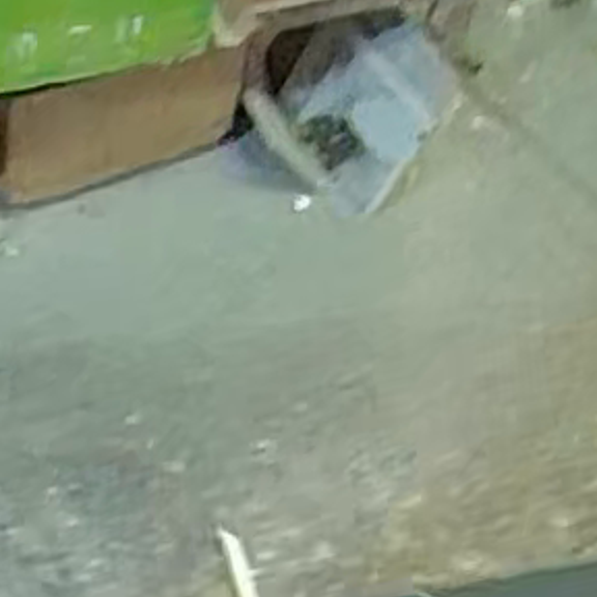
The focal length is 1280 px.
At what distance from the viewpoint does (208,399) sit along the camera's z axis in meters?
1.624

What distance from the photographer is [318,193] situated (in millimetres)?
1823

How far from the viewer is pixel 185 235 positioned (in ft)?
5.792

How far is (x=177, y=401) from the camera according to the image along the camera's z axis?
1608 mm

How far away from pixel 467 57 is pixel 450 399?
51.7 cm

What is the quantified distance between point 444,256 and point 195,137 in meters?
0.377

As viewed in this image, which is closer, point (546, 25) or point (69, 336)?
point (69, 336)

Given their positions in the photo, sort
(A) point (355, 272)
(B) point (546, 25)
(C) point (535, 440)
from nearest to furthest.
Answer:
(C) point (535, 440), (A) point (355, 272), (B) point (546, 25)

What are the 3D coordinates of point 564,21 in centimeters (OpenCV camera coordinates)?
(44.1, -46.2, 218.2)

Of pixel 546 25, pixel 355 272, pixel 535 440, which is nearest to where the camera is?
pixel 535 440

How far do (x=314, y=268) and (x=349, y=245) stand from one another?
0.059 meters

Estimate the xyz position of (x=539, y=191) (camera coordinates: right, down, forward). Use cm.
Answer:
(34.0, -15.2, 185.5)

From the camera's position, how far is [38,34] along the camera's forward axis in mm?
1349

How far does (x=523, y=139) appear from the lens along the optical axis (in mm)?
1901

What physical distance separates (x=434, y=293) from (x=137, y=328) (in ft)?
1.323

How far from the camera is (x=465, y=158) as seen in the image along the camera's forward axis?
1.828 metres

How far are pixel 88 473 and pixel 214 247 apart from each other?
410mm

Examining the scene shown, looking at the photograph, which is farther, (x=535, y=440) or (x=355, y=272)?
(x=355, y=272)

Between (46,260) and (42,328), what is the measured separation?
10.5 cm

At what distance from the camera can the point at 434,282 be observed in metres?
1.754

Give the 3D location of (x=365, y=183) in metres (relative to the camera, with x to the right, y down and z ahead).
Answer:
(0.094, -0.163, 1.821)

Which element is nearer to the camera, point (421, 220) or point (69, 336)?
point (69, 336)

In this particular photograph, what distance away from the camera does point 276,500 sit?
154.3 cm
